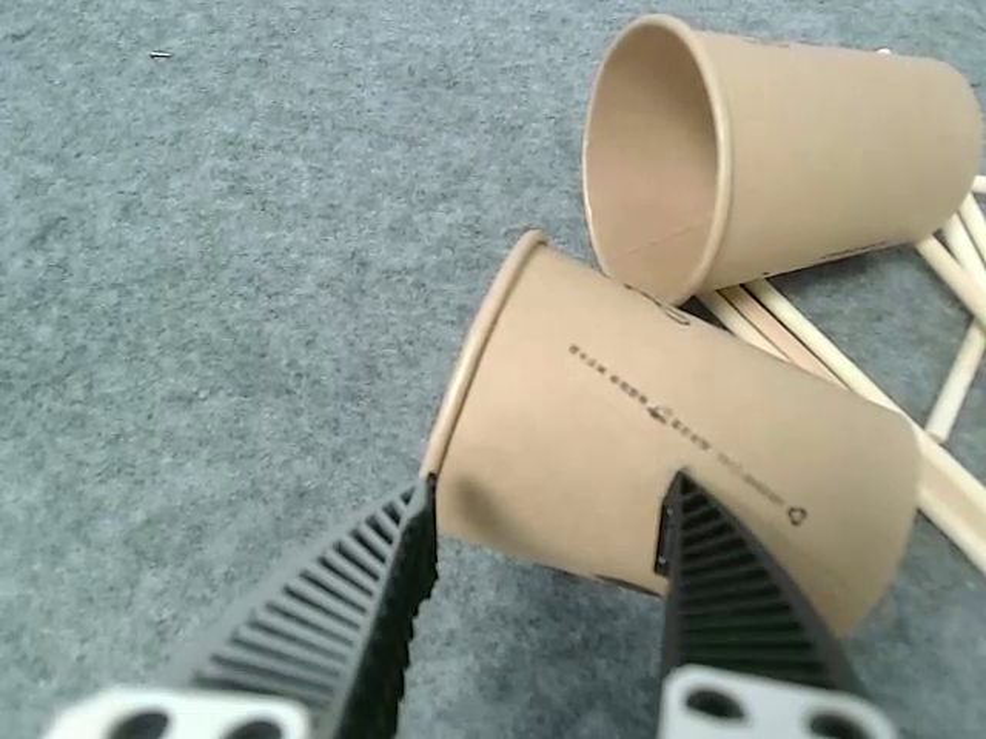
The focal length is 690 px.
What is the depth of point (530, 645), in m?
0.16
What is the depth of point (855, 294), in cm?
20.7
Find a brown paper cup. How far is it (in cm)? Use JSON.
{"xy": [744, 160], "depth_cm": 15.1}
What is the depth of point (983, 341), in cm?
19.3
